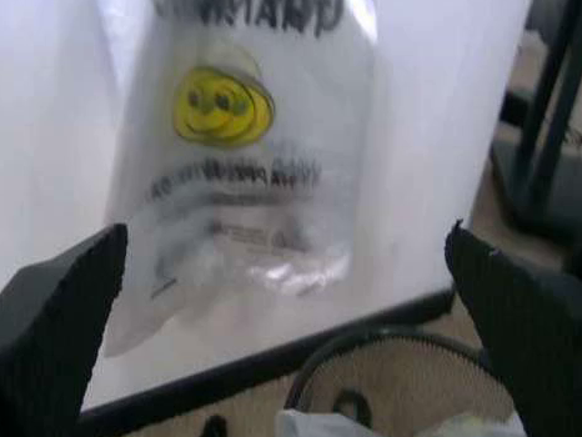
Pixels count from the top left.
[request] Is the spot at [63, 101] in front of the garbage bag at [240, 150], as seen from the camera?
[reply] Yes
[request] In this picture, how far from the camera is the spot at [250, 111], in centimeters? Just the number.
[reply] 44.7
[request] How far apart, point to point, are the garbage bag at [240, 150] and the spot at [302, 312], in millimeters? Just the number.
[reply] 275
